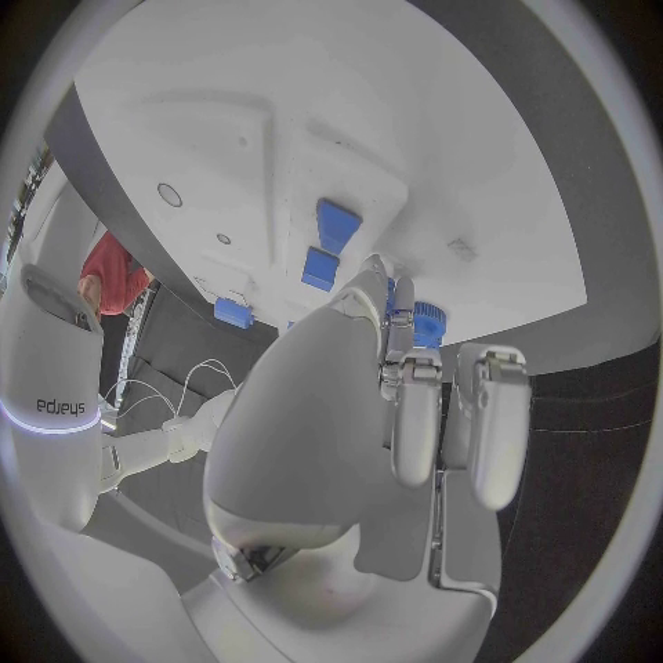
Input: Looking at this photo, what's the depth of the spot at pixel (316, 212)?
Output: around 9.3 cm
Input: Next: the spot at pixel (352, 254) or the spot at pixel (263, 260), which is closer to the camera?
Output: the spot at pixel (352, 254)
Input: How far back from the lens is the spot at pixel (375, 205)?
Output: around 8.3 cm
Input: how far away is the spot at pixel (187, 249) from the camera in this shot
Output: around 16.3 cm
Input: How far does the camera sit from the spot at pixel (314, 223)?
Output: around 10.3 cm
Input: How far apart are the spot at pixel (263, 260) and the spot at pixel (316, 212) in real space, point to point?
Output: around 7.8 cm
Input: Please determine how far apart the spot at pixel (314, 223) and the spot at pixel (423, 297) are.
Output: around 10.7 cm
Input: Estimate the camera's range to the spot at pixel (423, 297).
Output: around 15.4 cm
